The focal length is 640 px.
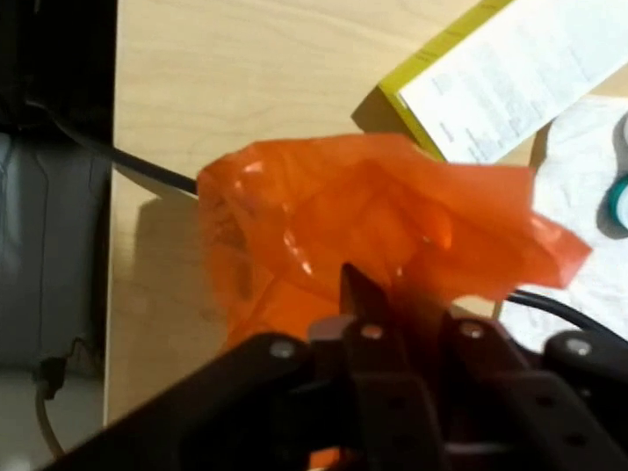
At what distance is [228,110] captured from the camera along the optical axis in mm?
289

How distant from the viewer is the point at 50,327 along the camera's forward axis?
892 mm

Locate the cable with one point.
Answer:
(155, 172)

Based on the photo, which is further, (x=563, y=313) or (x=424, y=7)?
(x=563, y=313)

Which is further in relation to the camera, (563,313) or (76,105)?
(76,105)

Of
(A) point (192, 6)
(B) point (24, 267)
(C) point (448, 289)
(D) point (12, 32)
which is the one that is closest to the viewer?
(C) point (448, 289)

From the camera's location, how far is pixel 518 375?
0.109m

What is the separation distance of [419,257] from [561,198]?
19.2 cm

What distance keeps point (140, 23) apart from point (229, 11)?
39 mm

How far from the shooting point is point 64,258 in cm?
86.4

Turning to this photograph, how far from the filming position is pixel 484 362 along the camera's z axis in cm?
12.1

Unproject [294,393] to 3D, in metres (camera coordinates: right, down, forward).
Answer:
(-0.004, 0.029, 0.119)

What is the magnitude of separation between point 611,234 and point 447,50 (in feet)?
0.457

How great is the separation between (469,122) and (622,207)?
3.91 inches

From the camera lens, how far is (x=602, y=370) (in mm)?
118

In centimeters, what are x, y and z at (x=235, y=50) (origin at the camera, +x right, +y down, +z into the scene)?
(-3.4, -8.1, 28.2)

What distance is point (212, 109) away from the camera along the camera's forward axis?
0.288 m

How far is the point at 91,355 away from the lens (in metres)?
0.921
